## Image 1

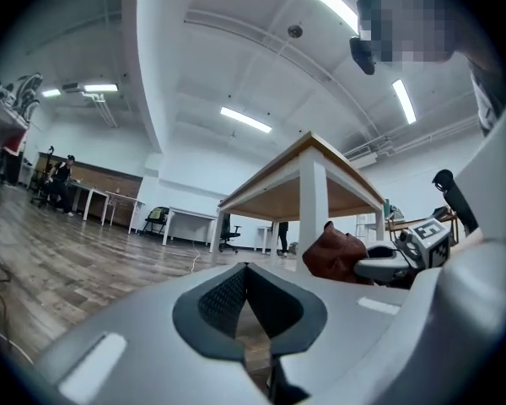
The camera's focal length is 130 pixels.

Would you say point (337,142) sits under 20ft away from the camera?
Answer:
yes
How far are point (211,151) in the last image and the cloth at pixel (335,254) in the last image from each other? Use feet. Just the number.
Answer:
13.0
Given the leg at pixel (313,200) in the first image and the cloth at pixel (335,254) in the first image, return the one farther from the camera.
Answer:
leg
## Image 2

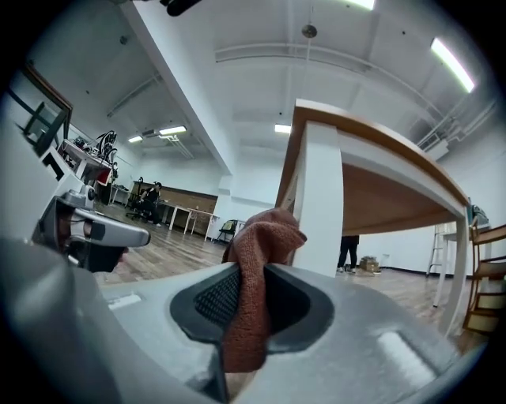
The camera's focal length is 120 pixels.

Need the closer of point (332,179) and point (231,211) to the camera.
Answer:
point (332,179)
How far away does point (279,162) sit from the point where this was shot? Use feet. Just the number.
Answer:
12.3
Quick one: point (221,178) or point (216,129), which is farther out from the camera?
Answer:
point (221,178)
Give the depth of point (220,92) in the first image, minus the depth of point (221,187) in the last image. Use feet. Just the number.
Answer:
-3.9
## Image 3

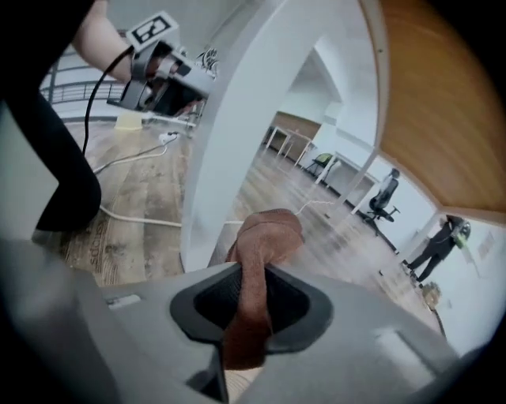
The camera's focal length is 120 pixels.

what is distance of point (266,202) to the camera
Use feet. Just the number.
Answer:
2.1
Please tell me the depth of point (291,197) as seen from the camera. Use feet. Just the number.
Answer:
2.9
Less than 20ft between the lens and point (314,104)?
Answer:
yes
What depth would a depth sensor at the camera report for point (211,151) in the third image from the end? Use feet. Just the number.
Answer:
11.6
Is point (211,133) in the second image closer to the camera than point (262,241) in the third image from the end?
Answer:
yes
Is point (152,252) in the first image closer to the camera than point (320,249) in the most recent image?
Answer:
no
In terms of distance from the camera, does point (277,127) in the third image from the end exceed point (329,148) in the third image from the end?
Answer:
yes
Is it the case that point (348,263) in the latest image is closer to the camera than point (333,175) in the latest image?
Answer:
yes
